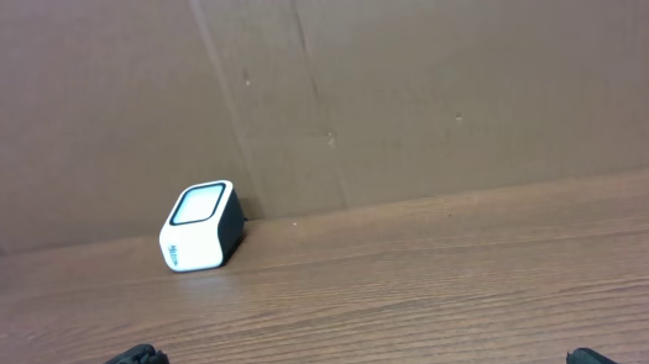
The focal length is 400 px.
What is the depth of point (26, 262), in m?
0.747
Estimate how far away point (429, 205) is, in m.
0.603
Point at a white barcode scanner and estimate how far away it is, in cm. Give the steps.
Position in the image: (202, 233)
Endpoints: (160, 235), (244, 218)
Size in pixels = sqrt((244 - 160)^2 + (235 - 218)^2) = 86 px
Actual size: about 12.0 cm
Depth = focal length * actual size / size in pixels = 400 * 12.0 / 86 = 55.8 cm
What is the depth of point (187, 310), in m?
0.479
